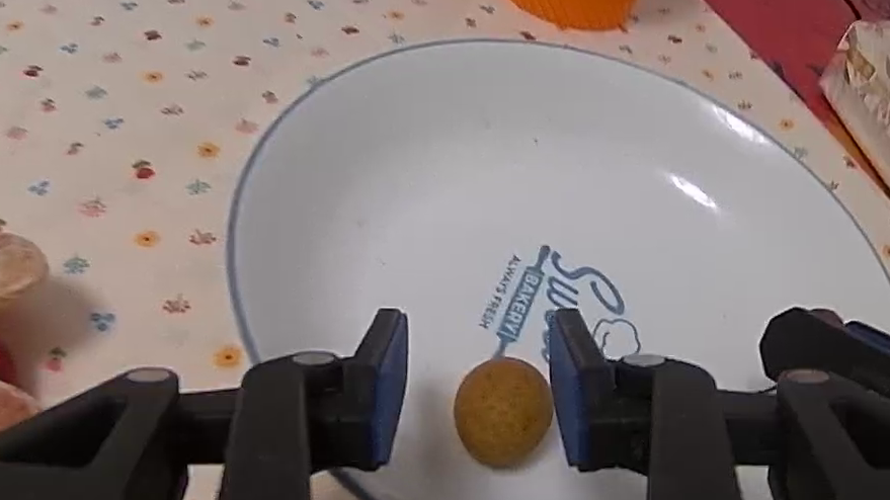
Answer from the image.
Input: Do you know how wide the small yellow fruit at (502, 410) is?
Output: about 2.5 cm
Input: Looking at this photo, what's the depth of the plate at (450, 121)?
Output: about 25.9 cm
